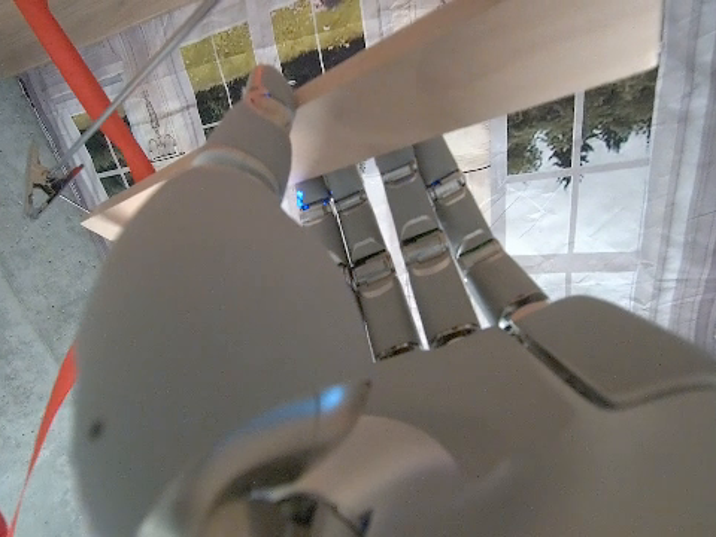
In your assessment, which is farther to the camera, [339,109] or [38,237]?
[38,237]

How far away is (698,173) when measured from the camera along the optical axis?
17.82 inches

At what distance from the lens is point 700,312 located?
504 millimetres

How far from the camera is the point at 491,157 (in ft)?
1.684

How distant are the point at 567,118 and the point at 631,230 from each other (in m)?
0.171

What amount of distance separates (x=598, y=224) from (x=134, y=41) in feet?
2.778

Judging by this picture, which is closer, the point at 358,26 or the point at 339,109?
the point at 339,109

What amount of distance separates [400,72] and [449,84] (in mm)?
16

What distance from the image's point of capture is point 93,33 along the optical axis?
0.586 meters

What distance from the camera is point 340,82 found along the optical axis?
0.107 metres

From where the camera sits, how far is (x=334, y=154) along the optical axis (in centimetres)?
12.8

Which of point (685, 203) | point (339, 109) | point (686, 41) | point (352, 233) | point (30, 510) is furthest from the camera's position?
point (30, 510)

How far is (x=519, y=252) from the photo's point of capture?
0.549 m

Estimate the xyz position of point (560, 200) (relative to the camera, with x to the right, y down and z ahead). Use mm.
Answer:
(292, -90, 506)

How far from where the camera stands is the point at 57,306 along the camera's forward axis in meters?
0.821

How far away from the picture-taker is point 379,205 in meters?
0.589

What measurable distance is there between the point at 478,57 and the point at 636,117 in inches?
19.45

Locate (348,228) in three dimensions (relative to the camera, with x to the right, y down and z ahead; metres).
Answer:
(-0.004, -0.015, 0.135)

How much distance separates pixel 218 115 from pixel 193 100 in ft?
0.196

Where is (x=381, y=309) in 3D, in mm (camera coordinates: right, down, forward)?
(8, 13, 118)

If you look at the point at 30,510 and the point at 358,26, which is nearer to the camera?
the point at 358,26

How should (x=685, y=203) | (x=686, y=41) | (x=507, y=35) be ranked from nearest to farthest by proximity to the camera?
(x=507, y=35) → (x=686, y=41) → (x=685, y=203)

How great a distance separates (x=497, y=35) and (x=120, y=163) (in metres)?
0.886
